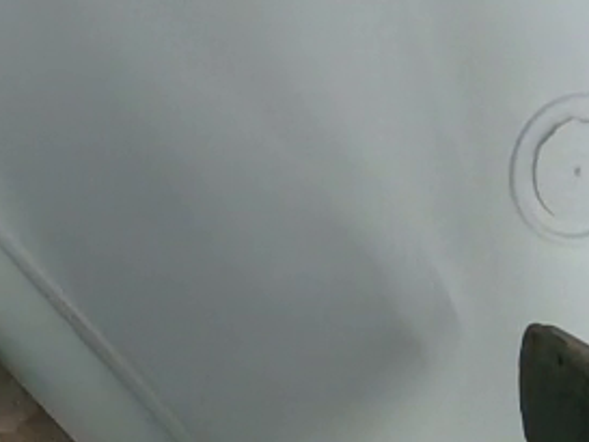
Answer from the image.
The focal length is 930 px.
Query: Need depth of the spot at (445, 369) from the camera. Use a full sentence.
Result: From the lens, the spot at (445, 369) is about 16.4cm away.
Query: Depth estimate for the spot at (225, 259), please. Use a full sentence.
Result: The spot at (225, 259) is at a depth of 14.9cm.
Query: Give me the depth of the spot at (357, 208). Use a full sentence.
Result: The distance between the lens and the spot at (357, 208) is 15.4cm.
Query: depth of the spot at (193, 139)
Use a full sentence.
Result: The spot at (193, 139) appears at a camera distance of 14.5cm.
Query: If you measured straight from the spot at (439, 87) to the spot at (546, 210) with a ruler, what would you get? Use a full sentence.
Result: The 3D distance between the spot at (439, 87) and the spot at (546, 210) comes to 3.0cm.
Query: Could you estimate how far the spot at (546, 210) is from the camera? Use a full sentence.
Result: The z-distance from the camera to the spot at (546, 210) is 16.5cm.
Query: Quick check: how far is the spot at (357, 208) from the spot at (173, 423)? Use a full sentence.
Result: Measured in 3D, the distance from the spot at (357, 208) to the spot at (173, 423) is 4.6cm.
